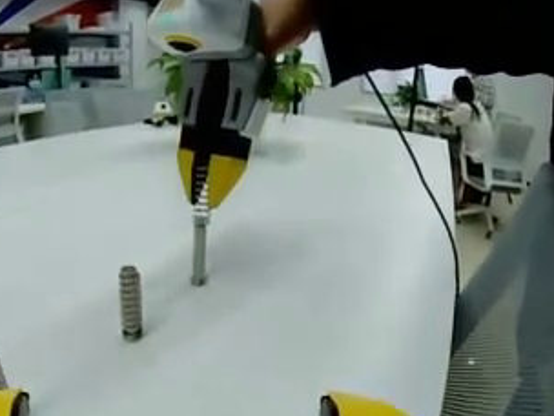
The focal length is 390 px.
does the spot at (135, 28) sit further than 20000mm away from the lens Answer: Nope.
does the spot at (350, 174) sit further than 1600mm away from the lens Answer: Nope.
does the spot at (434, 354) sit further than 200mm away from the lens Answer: Yep.
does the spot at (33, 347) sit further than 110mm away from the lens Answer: Yep.
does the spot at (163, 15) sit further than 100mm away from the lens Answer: Yep.
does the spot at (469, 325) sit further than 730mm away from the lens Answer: Nope.
